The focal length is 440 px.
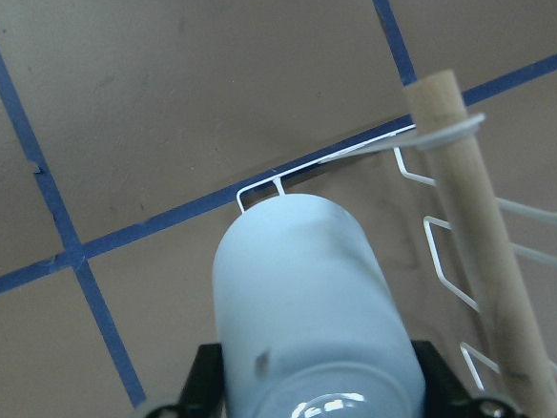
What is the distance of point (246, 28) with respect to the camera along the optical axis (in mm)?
279

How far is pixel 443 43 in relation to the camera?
28.7 centimetres

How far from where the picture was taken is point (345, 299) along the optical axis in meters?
0.138

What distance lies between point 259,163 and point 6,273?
0.173 metres

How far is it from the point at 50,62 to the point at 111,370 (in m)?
0.197

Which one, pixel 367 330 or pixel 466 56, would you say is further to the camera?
pixel 466 56

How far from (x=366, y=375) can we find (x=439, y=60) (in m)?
0.232

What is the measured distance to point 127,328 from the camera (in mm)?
284

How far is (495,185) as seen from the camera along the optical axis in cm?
29.5

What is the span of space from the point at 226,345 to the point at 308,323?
3.0 centimetres

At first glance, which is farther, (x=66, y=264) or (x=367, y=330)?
(x=66, y=264)

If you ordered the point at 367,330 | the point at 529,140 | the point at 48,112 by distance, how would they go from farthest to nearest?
1. the point at 529,140
2. the point at 48,112
3. the point at 367,330

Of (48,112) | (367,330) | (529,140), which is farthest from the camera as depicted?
(529,140)

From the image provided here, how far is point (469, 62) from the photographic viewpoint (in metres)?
0.289

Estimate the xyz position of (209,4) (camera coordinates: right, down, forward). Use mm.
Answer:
(-43, -128, 276)

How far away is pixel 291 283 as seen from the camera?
0.470ft

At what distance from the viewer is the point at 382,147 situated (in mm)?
286

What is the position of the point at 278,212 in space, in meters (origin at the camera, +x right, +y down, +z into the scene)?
(0.000, 0.001, 0.173)

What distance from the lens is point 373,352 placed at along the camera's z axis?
12.5 cm

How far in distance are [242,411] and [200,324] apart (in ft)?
0.553

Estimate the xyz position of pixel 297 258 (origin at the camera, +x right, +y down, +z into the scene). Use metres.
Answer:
(0.006, 0.017, 0.153)

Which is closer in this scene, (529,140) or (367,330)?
(367,330)

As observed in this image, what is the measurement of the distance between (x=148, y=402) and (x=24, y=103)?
0.660 feet
